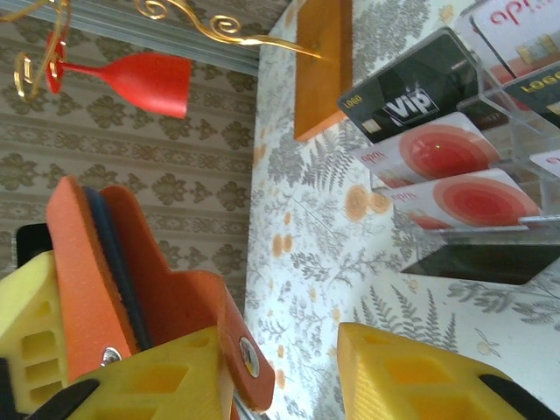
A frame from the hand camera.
### Report the depth value at the surface at (140, 136).
A. 393 mm B. 219 mm C. 705 mm
C

### How much distance separates the camera from the surface at (115, 45)?
A. 485 mm B. 697 mm C. 337 mm
B

### How far back from the lens is the surface at (57, 94)?
A. 647 mm B. 1653 mm C. 405 mm D. 1034 mm
A

### By what amount is the surface at (533, 231) deeper than the surface at (139, 271)?
A. 89 mm B. 54 mm
A

